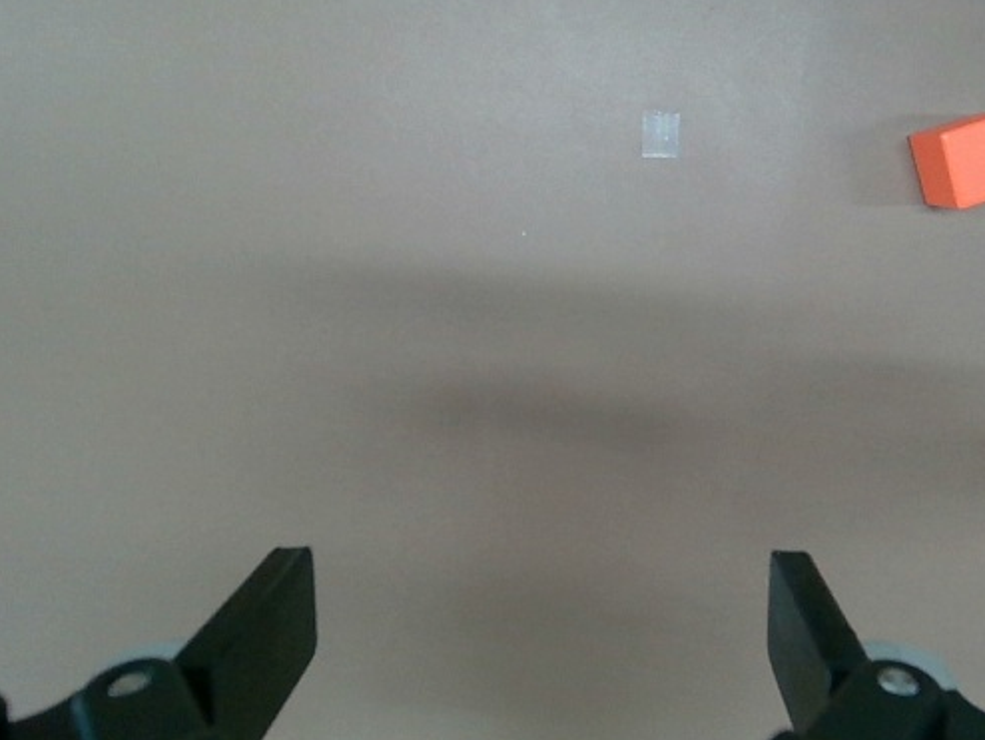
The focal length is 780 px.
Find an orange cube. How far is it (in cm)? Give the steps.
Pixel: (974, 158)
Edge pixels: (961, 121), (984, 202)
Size in pixels = √((984 − 961)² + (202 − 121)²) = 84 px
True size ≈ 5.2 cm
Distance = focal length × true size ÷ size in pixels = 780 × 5.2 ÷ 84 = 48.3 cm
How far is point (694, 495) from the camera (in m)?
0.55
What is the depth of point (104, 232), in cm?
51.9
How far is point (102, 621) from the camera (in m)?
0.56
